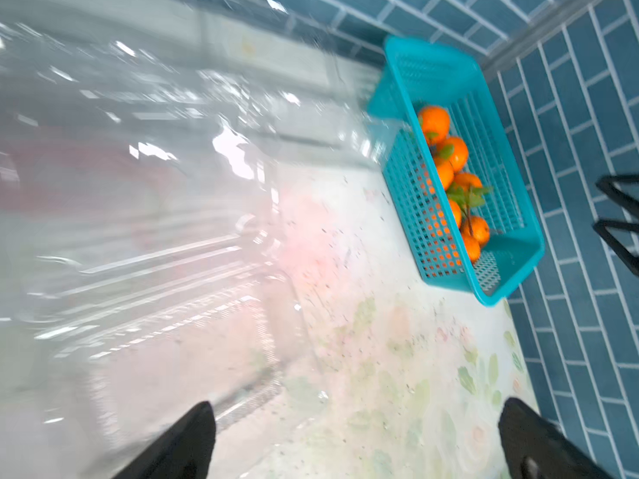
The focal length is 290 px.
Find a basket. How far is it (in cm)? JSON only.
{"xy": [435, 75], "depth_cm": 48.7}
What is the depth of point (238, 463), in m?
0.258
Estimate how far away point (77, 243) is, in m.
0.227
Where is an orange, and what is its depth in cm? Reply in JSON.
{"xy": [435, 120], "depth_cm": 46.8}
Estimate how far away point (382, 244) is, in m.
0.426
